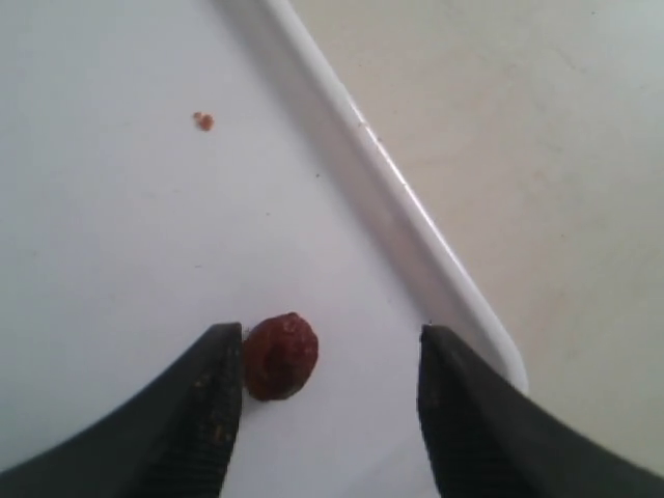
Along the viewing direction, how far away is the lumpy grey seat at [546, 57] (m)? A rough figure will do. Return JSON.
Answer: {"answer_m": null}
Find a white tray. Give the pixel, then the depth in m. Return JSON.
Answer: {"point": [94, 229], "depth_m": 0.16}
